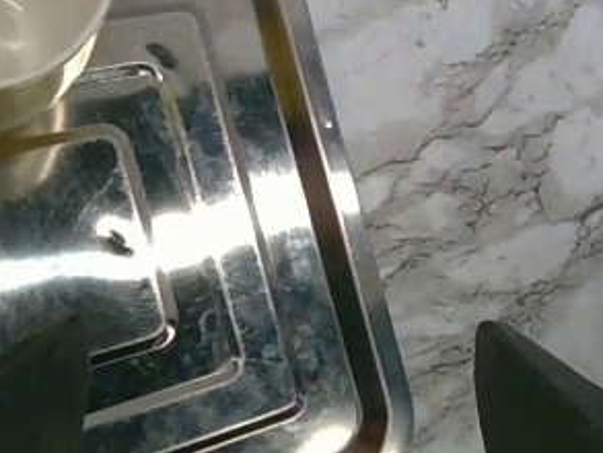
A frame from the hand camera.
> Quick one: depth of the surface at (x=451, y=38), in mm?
Somewhere near 381 mm.
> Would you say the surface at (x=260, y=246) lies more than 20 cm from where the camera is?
yes
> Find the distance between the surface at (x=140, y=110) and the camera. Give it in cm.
Depth: 32.4 cm.
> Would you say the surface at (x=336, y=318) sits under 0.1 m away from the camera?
no
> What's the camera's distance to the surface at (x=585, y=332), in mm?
390 mm, roughly.
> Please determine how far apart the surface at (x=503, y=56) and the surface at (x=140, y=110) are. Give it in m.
About 0.179 m apart.
